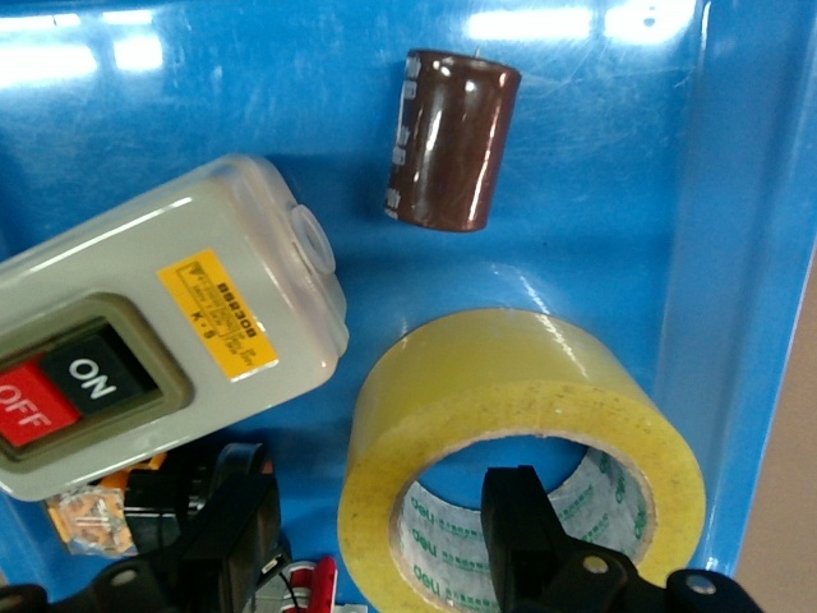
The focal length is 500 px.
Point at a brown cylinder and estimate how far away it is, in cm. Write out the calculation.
Location: (453, 139)
Edges: (437, 228), (465, 56)
Size in pixels = √((465 − 437)² + (228 − 56)²) = 174 px
Physical size ≈ 4.3 cm
Distance = focal length × physical size ÷ size in pixels = 500 × 4.3 ÷ 174 = 12.4 cm
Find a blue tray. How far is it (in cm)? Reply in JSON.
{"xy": [192, 104], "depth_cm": 14.1}
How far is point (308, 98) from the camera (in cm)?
14.2
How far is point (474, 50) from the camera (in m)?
0.139
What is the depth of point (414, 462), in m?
0.137
